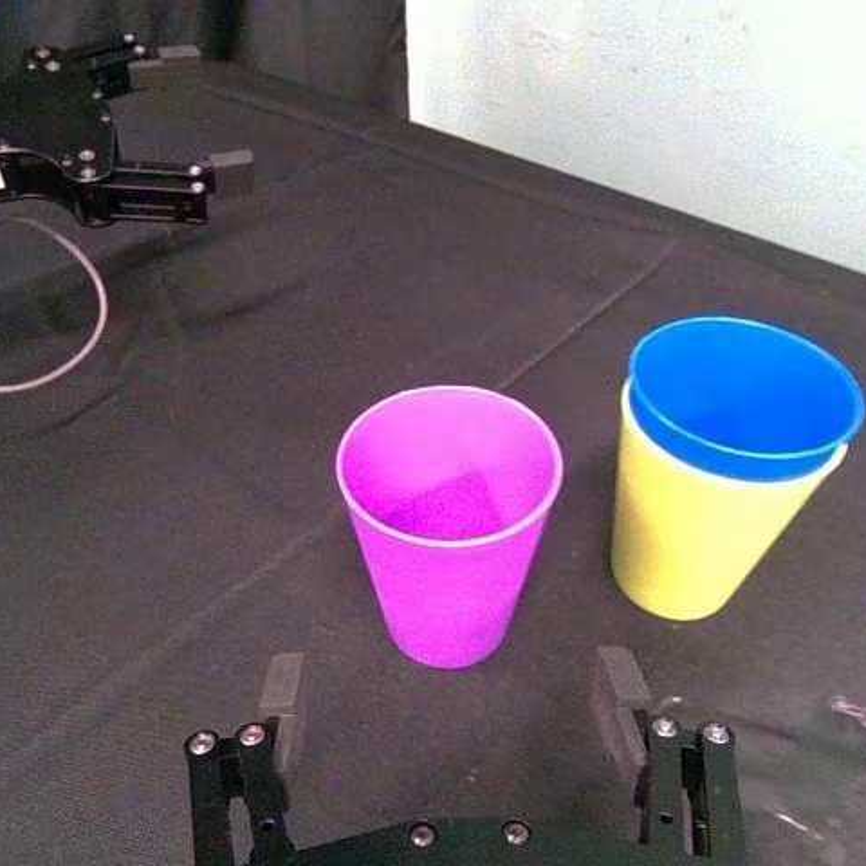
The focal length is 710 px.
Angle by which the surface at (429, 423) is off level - 84 deg
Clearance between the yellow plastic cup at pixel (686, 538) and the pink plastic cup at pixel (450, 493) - 2.2 cm
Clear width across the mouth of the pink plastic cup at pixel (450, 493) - 6.0 cm
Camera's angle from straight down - 47 deg
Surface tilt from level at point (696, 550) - 83 deg
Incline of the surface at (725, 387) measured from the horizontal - 80 deg
